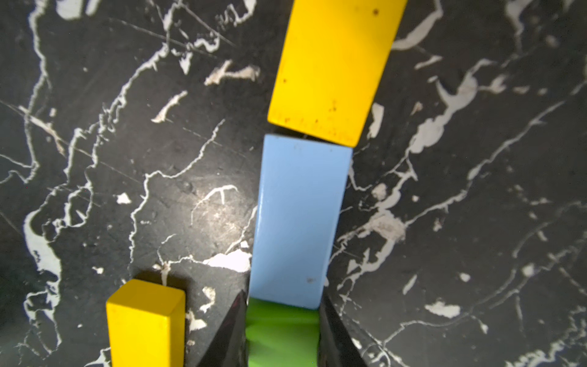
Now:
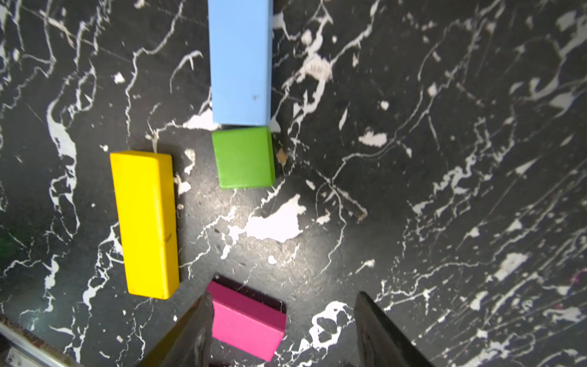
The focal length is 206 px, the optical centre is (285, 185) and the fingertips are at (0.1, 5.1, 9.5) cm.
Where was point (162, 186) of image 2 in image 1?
[171, 344]
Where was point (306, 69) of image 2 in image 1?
[372, 225]
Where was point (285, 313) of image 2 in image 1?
out of view
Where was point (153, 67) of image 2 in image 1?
[170, 193]
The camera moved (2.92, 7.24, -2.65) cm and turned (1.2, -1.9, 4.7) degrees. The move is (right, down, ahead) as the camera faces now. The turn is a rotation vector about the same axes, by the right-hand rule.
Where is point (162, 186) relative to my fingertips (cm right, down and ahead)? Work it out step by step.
In image 1: (171, 344)
Lens distortion: small
Corrected for the turn = (171, 344) rotated by (-1.2, 1.9, -4.7) degrees = (191, 357)
Parallax in y = 357 − 186 = 171 px
Pixels from centre = 357 − 185 = 172 px
Depth = (focal length × move down − pixels from centre × move ahead) ÷ parallax = (206 × 7.24 − 172 × (-2.65)) ÷ 171 = (1491.44 − (-455.8)) ÷ 171 = 1947.24 ÷ 171 = 11.4 cm
Right of the camera = (x − centre x) × depth ÷ focal length = (162 − 285) × 11.4 ÷ 206 = -6.8 cm
Down from the camera = (y − centre y) × depth ÷ focal length = (186 − 185) × 11.4 ÷ 206 = 0.1 cm
From the fingertips = (right, down, depth) − fingertips = (-6.8, 0.1, 11.4) − (0.1, 5.1, 9.5) = (-6.9, -5.0, 1.9) cm
Between the fingers? no
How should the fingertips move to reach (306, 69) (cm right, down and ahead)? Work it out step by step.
In image 1: (372, 225)
Lens distortion: small
Corrected for the turn = (372, 225) rotated by (-1.2, 1.9, -4.7) degrees = (384, 222)
Parallax in y = 222 − 69 = 153 px
Pixels from centre = 222 − 185 = 37 px
Depth = (focal length × move down − pixels from centre × move ahead) ÷ parallax = (206 × 7.24 − 37 × (-2.65)) ÷ 153 = (1491.44 − (-98.05)) ÷ 153 = 1589.49 ÷ 153 = 10.4 cm
Right of the camera ≈ 1.1 cm
Down from the camera ≈ -5.5 cm
From the fingertips = (right, down, depth) − fingertips = (1.1, -5.5, 10.4) − (0.1, 5.1, 9.5) = (1.0, -10.6, 0.9) cm
Between the fingers? no
